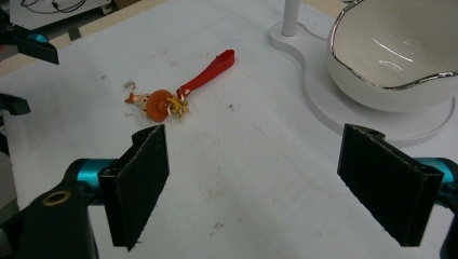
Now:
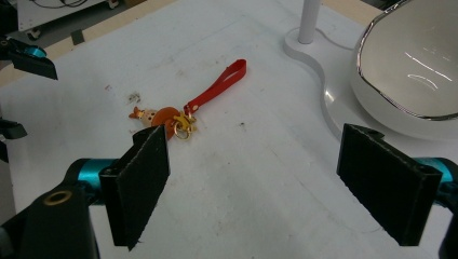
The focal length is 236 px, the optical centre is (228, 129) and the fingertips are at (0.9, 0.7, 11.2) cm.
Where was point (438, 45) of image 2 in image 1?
[400, 32]
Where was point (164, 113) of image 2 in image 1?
[158, 96]
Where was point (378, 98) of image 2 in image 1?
[348, 74]
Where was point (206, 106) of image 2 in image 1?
[197, 91]
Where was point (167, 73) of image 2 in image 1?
[161, 64]
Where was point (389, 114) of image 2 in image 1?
[359, 89]
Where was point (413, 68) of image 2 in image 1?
[380, 53]
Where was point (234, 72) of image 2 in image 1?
[224, 61]
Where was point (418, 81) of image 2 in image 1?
[386, 65]
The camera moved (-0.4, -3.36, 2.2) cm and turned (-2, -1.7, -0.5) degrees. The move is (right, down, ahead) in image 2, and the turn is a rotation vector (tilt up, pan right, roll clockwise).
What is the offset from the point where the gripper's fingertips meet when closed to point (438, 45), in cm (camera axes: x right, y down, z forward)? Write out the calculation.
Same point in image 1: (400, 32)
Lens distortion: small
Corrected for the turn = (400, 32) rotated by (2, 1.7, 0.5) degrees = (415, 21)
Parallax in y = 21 − 45 = -24 px
Pixels from centre = 21 − 129 = -108 px
Depth = (focal length × move down − pixels from centre × move ahead) / parallax = (236 × (-3.36) − (-108) × 2.2) / (-24) = (-792.96 − (-237.6)) / (-24) = -555.36 / (-24) = 23.1 cm
Right of the camera ≈ 20.7 cm
Down from the camera ≈ -8.3 cm
Offset = (right, down, depth) − fingertips = (20.7, -8.3, 23.1) − (0.9, 0.7, 11.2) = (19.8, -9.0, 11.9) cm
Would the fingertips close on that exact spot? no
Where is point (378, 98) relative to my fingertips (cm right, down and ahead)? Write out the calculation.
Same point in image 1: (348, 74)
Lens distortion: small
Corrected for the turn = (348, 74) rotated by (2, 1.7, 0.5) degrees = (359, 65)
Parallax in y = 65 − 98 = -33 px
Pixels from centre = 65 − 129 = -64 px
Depth = (focal length × move down − pixels from centre × move ahead) / parallax = (236 × (-3.36) − (-64) × 2.2) / (-33) = (-792.96 − (-140.8)) / (-33) = -652.16 / (-33) = 19.8 cm
Right of the camera = (x − centre x) × depth / focal length = (378 − 228) × 19.8 / 236 = 12.6 cm
Down from the camera = (y − centre y) × depth / focal length = (98 − 129) × 19.8 / 236 = -2.6 cm
Offset = (right, down, depth) − fingertips = (12.6, -2.6, 19.8) − (0.9, 0.7, 11.2) = (11.7, -3.3, 8.6) cm
Would the fingertips close on that exact spot? no
